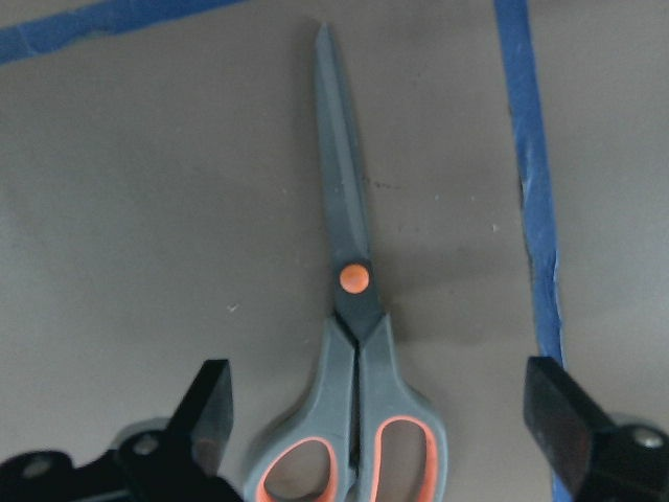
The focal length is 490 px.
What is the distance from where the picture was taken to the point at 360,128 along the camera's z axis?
0.158 m

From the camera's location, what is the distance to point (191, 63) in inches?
6.05

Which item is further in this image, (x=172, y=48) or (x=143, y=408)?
(x=143, y=408)

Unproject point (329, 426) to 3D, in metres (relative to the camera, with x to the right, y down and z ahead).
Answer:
(-0.005, 0.065, 0.179)

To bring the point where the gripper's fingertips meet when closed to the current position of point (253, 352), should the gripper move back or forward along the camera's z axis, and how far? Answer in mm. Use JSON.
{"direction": "forward", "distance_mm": 22}

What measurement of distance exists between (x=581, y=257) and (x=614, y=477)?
105mm

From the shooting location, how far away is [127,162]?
0.163 metres

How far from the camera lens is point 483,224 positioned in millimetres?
168

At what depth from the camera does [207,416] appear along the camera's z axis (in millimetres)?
118

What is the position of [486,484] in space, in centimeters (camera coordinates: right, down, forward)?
(5.8, 9.5, 19.8)

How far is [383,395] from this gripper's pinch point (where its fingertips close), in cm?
2.2

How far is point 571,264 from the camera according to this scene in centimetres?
17.2

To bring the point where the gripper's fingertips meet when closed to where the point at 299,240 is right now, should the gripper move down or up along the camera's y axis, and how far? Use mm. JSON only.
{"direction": "up", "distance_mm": 42}

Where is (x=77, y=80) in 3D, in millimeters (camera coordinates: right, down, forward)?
(-84, -54, 155)

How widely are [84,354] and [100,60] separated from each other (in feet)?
0.344

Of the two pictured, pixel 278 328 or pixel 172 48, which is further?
pixel 278 328

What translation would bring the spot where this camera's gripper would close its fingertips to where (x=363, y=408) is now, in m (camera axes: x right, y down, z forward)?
(-0.004, 0.019, 0.019)

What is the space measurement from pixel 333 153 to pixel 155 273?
0.076 m

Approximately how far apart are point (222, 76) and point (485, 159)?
0.293ft

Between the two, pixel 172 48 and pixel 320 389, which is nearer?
pixel 172 48

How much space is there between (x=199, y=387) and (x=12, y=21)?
0.416ft

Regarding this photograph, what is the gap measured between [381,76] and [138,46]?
3.00 inches

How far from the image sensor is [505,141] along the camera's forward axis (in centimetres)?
16.0

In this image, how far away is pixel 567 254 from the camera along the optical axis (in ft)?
0.560

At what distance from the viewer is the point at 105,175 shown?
16.4 cm
